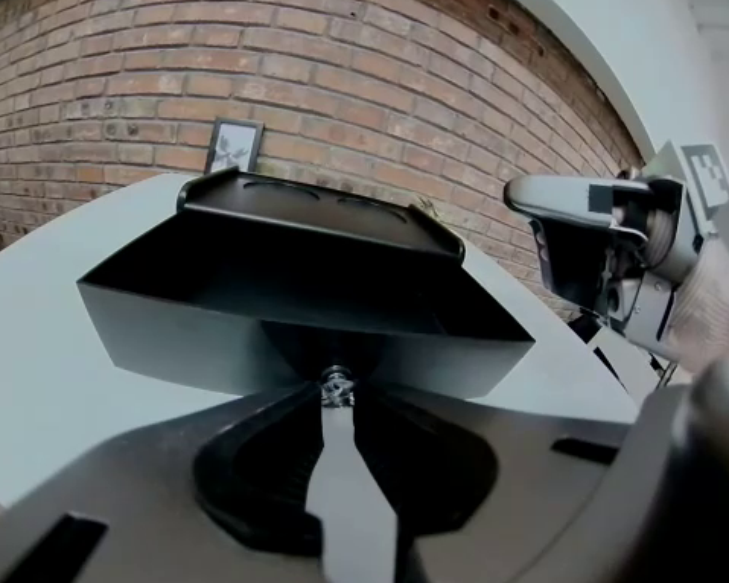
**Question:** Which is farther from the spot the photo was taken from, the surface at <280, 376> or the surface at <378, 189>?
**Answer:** the surface at <378, 189>

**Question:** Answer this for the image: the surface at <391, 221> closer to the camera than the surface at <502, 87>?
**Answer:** yes

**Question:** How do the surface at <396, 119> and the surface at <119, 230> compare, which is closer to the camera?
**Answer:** the surface at <119, 230>

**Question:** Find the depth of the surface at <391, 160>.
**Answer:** about 50.5cm

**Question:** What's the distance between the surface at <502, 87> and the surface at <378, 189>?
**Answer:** about 45.7cm

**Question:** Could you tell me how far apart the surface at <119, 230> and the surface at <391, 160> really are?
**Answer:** about 55.1cm

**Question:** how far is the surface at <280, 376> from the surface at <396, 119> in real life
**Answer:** about 56.7cm

